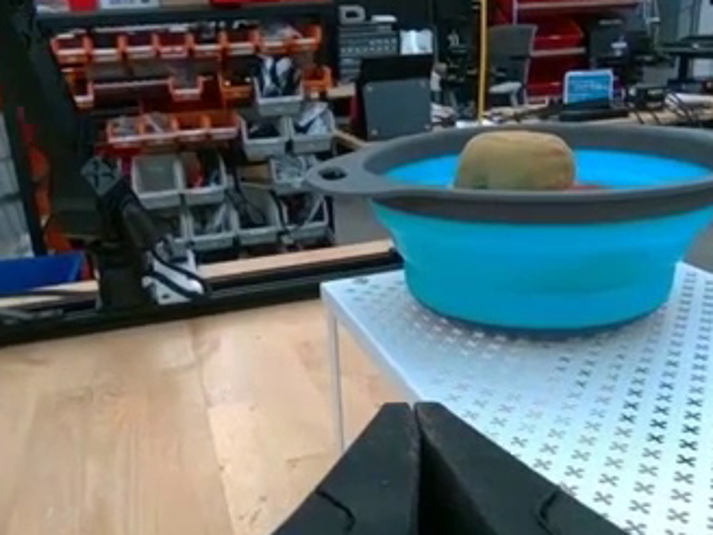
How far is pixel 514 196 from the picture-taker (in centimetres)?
28.9

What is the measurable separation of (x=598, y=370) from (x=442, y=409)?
0.236 metres

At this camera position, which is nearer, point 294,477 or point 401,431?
point 401,431

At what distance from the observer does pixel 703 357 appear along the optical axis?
31.9 cm

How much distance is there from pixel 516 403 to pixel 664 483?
7.0 centimetres

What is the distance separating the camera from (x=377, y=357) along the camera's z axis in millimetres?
354

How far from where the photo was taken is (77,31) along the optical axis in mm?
2222

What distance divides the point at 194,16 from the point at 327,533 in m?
2.390

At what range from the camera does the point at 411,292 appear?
0.388 meters

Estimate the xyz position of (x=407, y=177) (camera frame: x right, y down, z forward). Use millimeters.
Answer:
(31, -54, 432)

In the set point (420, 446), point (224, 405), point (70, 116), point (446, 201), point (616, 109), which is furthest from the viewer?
point (616, 109)

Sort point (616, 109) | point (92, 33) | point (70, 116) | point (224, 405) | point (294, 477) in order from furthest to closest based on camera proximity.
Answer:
point (616, 109) → point (92, 33) → point (70, 116) → point (224, 405) → point (294, 477)

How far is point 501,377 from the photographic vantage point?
31.5cm

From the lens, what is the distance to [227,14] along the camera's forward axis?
2267 millimetres

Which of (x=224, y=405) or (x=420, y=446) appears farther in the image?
(x=224, y=405)

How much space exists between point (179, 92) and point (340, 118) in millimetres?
551

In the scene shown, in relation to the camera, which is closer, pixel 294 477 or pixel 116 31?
pixel 294 477

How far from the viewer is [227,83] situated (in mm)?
2305

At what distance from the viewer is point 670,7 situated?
5364 millimetres

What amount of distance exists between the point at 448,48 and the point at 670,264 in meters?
4.700

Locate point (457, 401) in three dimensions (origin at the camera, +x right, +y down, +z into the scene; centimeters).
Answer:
(4.3, 5.7, 29.7)

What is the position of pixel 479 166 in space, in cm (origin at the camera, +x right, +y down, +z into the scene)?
(5.8, -4.8, 33.9)

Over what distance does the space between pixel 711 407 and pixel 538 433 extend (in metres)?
0.074
